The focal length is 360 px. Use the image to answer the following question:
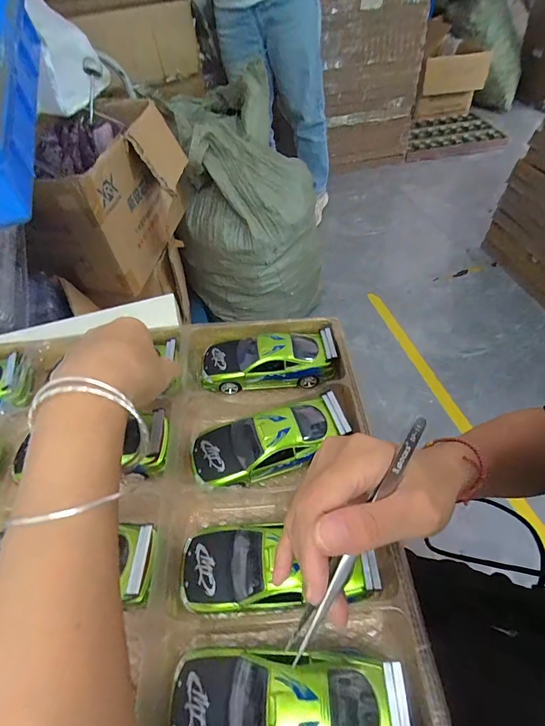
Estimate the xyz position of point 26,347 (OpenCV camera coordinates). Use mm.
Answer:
(-246, -15, 365)

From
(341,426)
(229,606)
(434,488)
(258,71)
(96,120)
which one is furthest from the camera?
(258,71)

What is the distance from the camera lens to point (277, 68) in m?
1.40

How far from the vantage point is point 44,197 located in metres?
0.61

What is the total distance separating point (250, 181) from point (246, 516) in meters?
0.88

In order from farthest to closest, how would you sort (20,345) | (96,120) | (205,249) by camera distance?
(205,249) > (96,120) > (20,345)

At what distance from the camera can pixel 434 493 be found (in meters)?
0.19

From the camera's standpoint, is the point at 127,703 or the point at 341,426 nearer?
the point at 127,703

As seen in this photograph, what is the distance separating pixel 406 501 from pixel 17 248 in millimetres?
590

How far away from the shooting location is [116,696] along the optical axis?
0.14 m

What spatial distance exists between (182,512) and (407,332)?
1246mm

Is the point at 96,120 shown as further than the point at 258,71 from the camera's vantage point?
No

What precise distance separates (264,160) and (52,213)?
0.57m

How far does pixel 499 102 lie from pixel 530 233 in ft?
4.90

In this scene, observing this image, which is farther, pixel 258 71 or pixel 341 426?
pixel 258 71

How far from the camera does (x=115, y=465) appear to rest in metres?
0.17

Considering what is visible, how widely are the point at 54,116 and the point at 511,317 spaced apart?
1.49 m

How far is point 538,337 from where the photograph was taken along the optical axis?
1.30 metres

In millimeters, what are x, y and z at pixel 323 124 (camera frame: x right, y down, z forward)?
(217, -1012, 1544)

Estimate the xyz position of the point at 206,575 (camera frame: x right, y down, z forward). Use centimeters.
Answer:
(-4.4, 14.0, 24.1)

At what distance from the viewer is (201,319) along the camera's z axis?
4.137 feet

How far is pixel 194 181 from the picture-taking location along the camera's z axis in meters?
0.94

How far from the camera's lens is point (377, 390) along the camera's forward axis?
1.20 m
